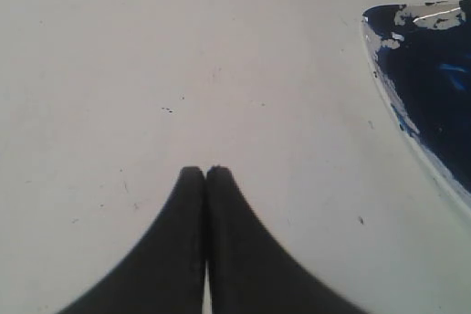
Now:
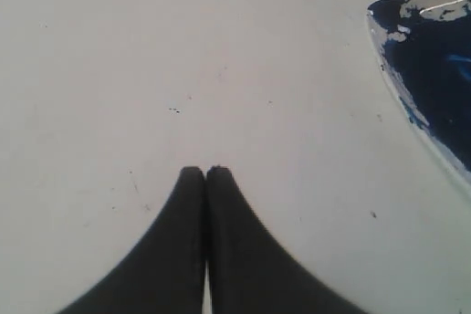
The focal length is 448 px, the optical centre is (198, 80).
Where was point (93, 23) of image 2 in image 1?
[88, 20]
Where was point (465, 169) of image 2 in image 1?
[454, 178]
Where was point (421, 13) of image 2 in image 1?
[415, 21]
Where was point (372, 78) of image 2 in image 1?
[365, 84]
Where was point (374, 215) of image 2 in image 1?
[362, 221]
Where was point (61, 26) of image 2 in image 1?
[56, 22]
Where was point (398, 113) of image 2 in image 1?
[389, 120]
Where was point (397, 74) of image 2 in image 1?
[390, 81]
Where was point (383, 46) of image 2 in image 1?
[377, 52]
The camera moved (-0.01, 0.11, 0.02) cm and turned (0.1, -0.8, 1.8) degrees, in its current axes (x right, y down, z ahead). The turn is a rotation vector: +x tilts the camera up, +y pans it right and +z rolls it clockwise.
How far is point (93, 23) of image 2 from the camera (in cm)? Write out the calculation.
Same point in image 1: (88, 20)
Lens distortion: small
Corrected for the turn = (88, 20) rotated by (-0.1, 0.8, -1.8) degrees = (93, 24)
Disparity in y = 24 − 23 = 1 px, too small to triangulate
Depth by eye ≈ 41.2 cm
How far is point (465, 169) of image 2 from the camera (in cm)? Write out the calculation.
Same point in image 1: (454, 178)
Lens distortion: small
Corrected for the turn = (454, 178) rotated by (-0.1, 0.8, -1.8) degrees = (465, 171)
Disparity in y = 171 − 169 = 2 px, too small to triangulate
Depth by eye ≈ 26.6 cm
